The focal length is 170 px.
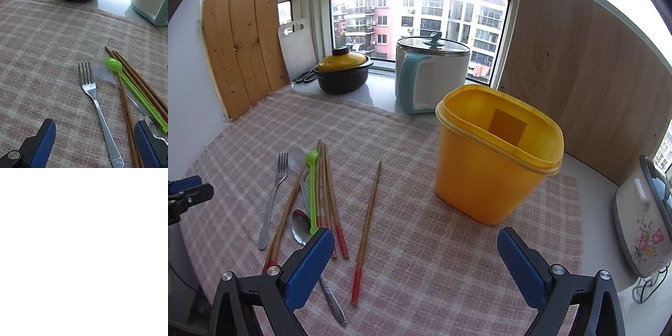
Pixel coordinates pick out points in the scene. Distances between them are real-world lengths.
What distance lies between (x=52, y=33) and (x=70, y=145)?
23.7 cm

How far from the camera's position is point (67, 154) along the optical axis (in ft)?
0.675

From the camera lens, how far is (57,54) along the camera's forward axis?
0.308 metres

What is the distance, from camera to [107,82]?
283 millimetres

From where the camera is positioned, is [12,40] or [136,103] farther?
[12,40]

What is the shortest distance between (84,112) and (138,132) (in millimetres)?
148

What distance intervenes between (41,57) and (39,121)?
4.97 inches

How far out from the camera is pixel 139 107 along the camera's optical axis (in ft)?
0.846

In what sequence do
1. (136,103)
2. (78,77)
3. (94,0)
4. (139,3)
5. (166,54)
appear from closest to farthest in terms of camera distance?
(136,103) → (78,77) → (166,54) → (139,3) → (94,0)

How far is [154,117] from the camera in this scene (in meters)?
0.246

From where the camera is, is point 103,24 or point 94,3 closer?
point 103,24

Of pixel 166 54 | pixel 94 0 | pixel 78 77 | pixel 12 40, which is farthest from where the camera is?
pixel 94 0

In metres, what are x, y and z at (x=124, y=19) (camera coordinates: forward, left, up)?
(0.414, -0.109, 0.176)

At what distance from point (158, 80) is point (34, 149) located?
0.282m

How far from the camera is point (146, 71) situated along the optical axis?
312mm

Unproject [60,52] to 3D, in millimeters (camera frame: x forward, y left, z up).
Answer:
(311, 45, 60)

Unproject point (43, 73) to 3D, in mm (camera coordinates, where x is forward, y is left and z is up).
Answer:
(278, 69, 19)

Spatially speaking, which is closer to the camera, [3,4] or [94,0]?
[3,4]

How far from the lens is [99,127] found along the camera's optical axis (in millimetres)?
235

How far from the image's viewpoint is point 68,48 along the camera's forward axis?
32.1 cm

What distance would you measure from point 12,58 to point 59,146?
180mm

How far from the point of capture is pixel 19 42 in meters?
0.314

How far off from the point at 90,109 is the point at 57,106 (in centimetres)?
5.0
